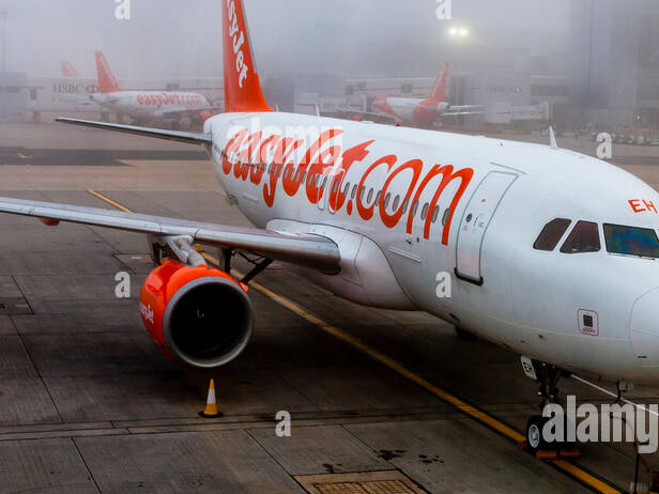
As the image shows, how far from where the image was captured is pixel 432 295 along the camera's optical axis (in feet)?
56.1

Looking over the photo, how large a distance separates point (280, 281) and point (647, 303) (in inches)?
671

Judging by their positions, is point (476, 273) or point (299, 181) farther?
point (299, 181)

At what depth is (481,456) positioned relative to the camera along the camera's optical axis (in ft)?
50.5

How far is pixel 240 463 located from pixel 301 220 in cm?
861

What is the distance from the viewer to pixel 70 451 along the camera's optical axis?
1477 cm

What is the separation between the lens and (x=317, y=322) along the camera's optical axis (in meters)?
24.1

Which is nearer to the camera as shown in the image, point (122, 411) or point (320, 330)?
point (122, 411)

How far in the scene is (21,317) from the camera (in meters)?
23.6

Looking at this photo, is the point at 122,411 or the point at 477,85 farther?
the point at 477,85

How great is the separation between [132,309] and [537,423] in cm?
1223

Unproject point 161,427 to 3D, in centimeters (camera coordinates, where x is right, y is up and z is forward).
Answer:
(-257, -274, 1609)

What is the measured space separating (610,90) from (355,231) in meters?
39.6

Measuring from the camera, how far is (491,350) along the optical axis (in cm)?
2196

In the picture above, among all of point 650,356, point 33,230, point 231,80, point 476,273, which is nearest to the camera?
point 650,356

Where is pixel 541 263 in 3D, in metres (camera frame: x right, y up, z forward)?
(2.86, -0.22, 14.36)

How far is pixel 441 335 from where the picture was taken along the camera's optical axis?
2324cm

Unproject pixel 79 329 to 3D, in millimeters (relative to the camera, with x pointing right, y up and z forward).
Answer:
(-5386, -1783, 22557)

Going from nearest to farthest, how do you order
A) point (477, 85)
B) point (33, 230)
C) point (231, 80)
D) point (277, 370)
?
point (277, 370) < point (231, 80) < point (33, 230) < point (477, 85)

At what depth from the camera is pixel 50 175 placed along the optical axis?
55450mm

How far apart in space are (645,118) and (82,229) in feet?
107

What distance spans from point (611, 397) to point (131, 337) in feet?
31.8

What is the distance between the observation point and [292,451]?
15211 millimetres
